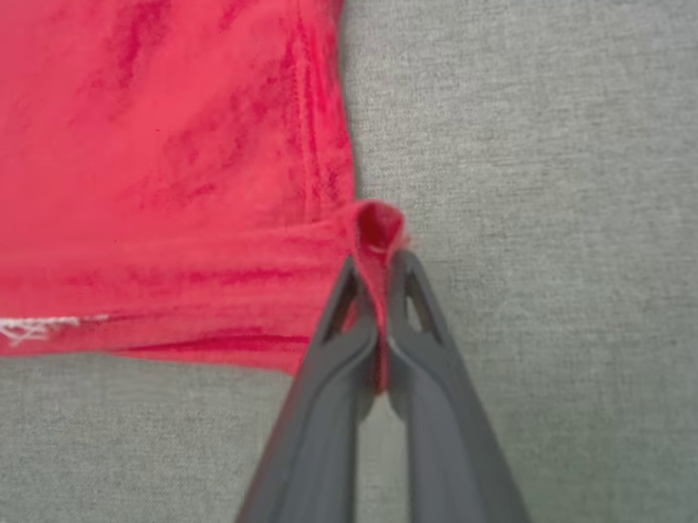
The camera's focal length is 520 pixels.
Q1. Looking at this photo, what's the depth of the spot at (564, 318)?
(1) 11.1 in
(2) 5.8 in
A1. 2

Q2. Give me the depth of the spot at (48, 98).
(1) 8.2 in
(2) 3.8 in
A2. 1

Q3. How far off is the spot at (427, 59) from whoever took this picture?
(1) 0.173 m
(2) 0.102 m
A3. 1

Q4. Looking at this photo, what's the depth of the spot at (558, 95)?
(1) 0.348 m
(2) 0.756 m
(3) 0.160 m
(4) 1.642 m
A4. 3

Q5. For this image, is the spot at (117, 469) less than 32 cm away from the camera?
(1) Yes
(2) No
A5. 1

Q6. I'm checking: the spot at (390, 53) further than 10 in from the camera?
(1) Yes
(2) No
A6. 2

